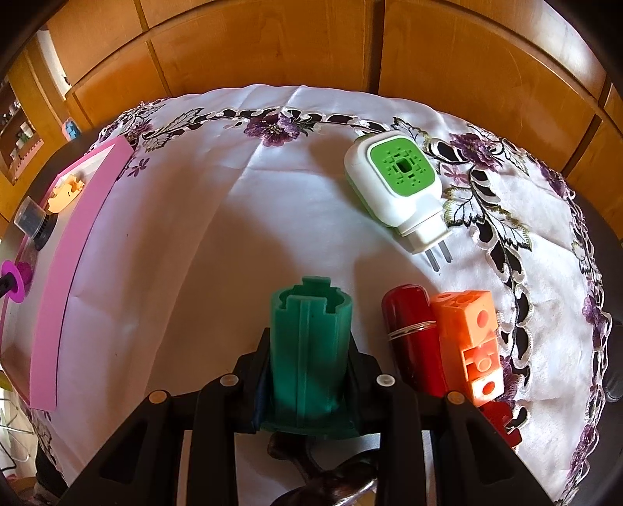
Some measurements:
### Let me know the depth of the spot at pixel column 176, row 122.
a) 0.434 meters b) 0.231 meters c) 0.123 meters
b

### dist the spot at pixel column 176, row 122 to the spot at pixel column 117, row 160?
a) 0.050 meters b) 0.322 meters c) 0.173 meters d) 0.093 meters
d

### I need to know: is the spot at pixel column 186, row 407 over 0.039 meters from the camera?
a) Yes b) No
a

### How much greater is the camera distance to the spot at pixel column 375, row 99 than to the spot at pixel column 117, row 160?
a) 0.168 meters b) 0.040 meters c) 0.104 meters d) 0.065 meters
b

### farther from camera: the spot at pixel column 339, row 383 than the spot at pixel column 268, row 316?
a) No b) Yes
a

### Check whether the distance from the camera to the spot at pixel column 142, row 367 exceeds 0.28 meters.
a) Yes b) No
b

### Distance from the spot at pixel column 142, row 367 to the spot at pixel column 375, row 99?
a) 0.620 meters b) 0.346 meters
b

